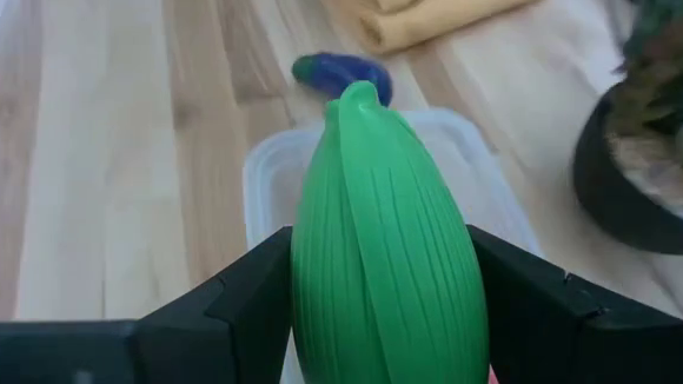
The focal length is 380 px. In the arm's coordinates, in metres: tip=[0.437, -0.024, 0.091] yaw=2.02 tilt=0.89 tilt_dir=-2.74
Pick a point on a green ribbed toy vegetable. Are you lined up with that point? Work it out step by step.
Green ribbed toy vegetable: at (389, 267)
Spot straight below the gripper: (378, 240)
Offset right in the image ~ -0.003 m
Offset up in the image ~ -0.017 m
Image right, in the arm's axes = (cos(yaw), sin(yaw)) = (cos(2.02), sin(2.02)) = (-0.434, 0.901)
Image up, in the arm's axes = (-sin(yaw), cos(yaw)) = (-0.901, -0.434)
Move = offset right * image right + offset up * image up = -0.003 * (-0.434, 0.901) + (-0.017) * (-0.901, -0.434) = (0.017, 0.005) m
New position = tip + move = (0.437, -0.024) + (0.017, 0.005) = (0.454, -0.019) m
Distance to move = sqrt(0.017**2 + 0.005**2) = 0.018 m
Lined up (within 0.02 m)? 0.018 < 0.02, so yes
